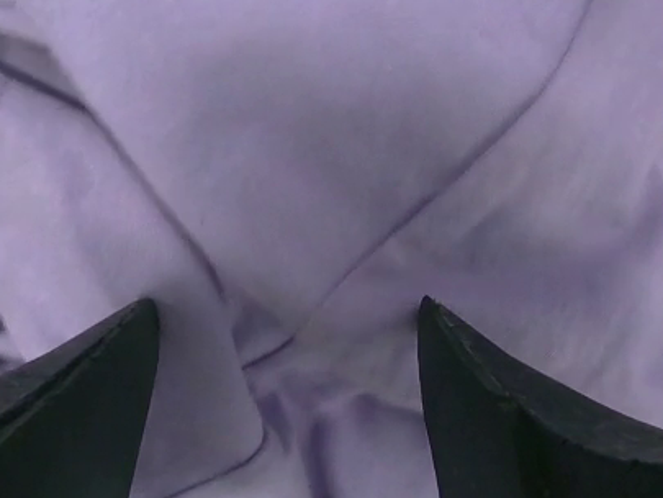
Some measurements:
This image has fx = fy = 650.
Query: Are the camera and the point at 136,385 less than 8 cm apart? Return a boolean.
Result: False
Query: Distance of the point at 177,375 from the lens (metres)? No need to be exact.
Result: 0.15
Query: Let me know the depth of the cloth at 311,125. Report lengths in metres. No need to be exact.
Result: 0.14
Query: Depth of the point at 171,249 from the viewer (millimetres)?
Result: 144
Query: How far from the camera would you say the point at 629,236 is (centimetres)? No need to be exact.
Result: 16
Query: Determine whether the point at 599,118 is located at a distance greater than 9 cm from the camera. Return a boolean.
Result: True
